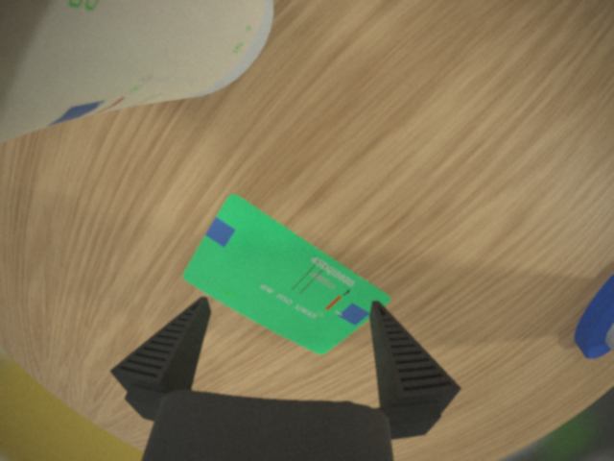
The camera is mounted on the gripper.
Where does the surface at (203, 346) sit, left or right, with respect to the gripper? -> left
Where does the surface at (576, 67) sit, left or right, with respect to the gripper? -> right
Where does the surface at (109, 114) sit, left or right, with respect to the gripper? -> left
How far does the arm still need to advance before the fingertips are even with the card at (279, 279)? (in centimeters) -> 1.9
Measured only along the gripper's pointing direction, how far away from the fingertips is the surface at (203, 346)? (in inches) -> 0.8
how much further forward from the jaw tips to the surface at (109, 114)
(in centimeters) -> 2.5
